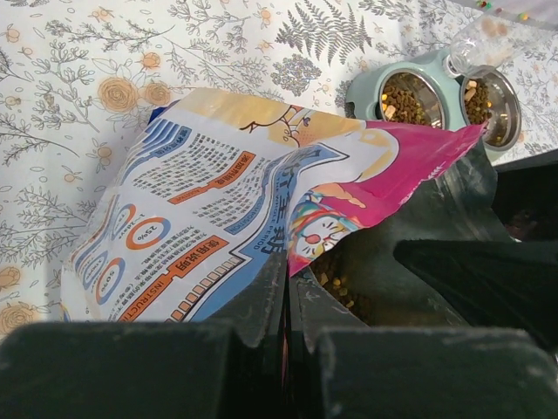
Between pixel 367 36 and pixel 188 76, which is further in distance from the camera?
pixel 367 36

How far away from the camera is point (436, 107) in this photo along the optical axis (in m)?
0.527

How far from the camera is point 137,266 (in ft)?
0.652

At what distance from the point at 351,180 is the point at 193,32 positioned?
0.372 meters

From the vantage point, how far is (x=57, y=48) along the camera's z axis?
393mm

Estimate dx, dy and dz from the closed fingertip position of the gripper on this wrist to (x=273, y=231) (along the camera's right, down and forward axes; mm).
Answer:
(-6, -11, 16)

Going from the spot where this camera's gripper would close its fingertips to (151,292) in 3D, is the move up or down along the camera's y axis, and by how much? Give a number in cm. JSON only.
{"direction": "down", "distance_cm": 1.9}

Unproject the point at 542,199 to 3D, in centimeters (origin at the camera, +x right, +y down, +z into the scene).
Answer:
(13.6, -0.5, 18.6)

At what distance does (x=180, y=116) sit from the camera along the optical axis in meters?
0.298

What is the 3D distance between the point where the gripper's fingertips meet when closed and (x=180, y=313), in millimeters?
53

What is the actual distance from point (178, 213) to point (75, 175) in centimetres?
22.5

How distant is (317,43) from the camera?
51.7cm

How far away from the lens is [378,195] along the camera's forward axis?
0.156 metres

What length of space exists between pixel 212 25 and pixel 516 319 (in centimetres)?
44.6

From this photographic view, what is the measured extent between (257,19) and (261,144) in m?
0.322

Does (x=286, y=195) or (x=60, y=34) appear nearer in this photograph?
(x=286, y=195)

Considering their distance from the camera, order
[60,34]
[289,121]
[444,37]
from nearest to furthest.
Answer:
[289,121] < [60,34] < [444,37]

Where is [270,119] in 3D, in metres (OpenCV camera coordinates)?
(-0.005, -0.061, 0.254)

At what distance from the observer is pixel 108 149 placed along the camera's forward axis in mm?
398

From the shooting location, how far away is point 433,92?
524mm

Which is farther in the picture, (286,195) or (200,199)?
(200,199)

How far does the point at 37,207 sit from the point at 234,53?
0.279 metres

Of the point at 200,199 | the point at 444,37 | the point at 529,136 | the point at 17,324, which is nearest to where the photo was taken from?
the point at 200,199

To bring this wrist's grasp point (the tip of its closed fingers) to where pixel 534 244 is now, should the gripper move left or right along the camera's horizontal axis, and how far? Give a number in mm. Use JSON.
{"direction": "right", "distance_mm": 104}

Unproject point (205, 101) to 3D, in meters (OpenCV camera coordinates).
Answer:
(-0.058, -0.085, 0.298)

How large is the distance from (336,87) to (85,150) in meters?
0.326

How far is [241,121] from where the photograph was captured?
26.3 centimetres
